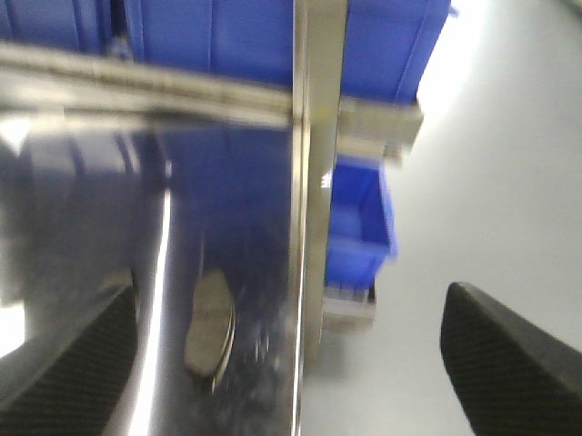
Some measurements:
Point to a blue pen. not in view
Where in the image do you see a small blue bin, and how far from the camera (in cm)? (364, 219), 127.7 cm
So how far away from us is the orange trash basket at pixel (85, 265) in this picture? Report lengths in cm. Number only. no orange trash basket in this image
